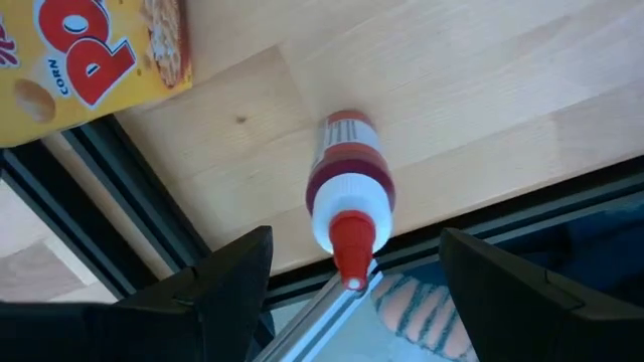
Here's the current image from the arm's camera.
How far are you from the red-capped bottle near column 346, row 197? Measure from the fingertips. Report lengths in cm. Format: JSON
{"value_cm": 1.7}
